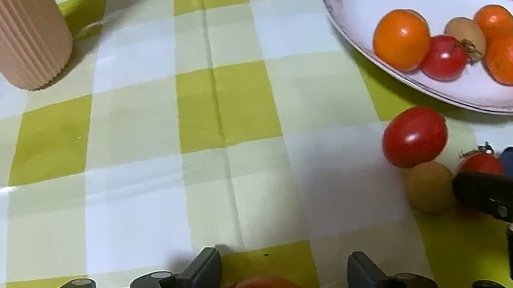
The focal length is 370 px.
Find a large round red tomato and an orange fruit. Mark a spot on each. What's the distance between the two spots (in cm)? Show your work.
Large round red tomato: at (415, 138), depth ≈ 17.4 cm
Orange fruit: at (401, 36), depth ≈ 18.0 cm
Gap in the image plane ≈ 5.6 cm
Depth gap = 18.0 − 17.4 = 0.6 cm
Distance = √(gap in the image plane² + depth gap²) = √(5.6² + 0.6²) = 5.6 cm
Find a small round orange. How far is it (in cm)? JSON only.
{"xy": [508, 59], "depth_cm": 18.9}
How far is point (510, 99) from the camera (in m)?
0.196
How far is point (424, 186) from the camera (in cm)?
17.1
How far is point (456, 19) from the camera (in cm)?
20.2
